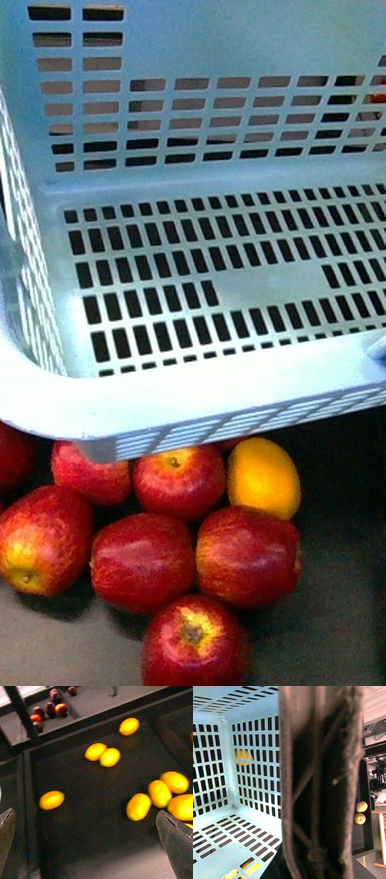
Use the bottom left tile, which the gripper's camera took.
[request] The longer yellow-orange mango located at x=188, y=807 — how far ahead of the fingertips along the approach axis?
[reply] The longer yellow-orange mango located at x=188, y=807 is 0.260 m ahead.
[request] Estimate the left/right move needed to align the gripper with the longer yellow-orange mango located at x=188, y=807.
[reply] About 0.286 m to the right.
